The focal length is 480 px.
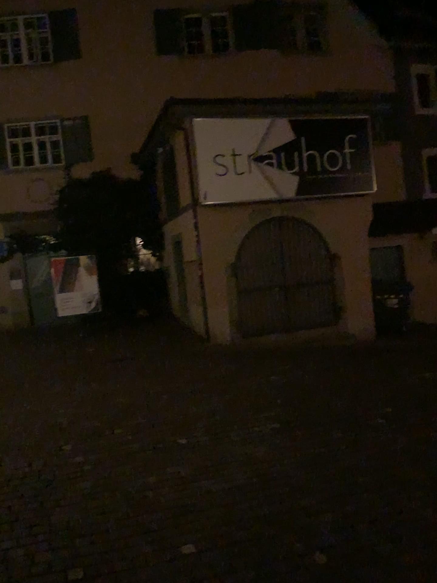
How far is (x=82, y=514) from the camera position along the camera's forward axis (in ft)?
10.2

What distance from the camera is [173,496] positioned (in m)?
3.32

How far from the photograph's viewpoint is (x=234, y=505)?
10.4ft

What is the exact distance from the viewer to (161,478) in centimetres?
362

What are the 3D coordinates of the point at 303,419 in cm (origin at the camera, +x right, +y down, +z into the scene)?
(86, 136, 489)

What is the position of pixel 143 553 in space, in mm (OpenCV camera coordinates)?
(-410, 1484, 2674)

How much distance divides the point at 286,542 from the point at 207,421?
222cm

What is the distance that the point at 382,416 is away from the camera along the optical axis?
4902mm

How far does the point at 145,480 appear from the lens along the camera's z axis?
11.8 ft

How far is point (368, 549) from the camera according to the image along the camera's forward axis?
8.68 ft

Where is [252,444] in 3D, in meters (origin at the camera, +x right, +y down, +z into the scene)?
(0.31, 1.40, 4.26)

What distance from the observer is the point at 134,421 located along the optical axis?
16.2 ft

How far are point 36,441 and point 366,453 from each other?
2.92 metres

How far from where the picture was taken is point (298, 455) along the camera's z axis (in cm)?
398
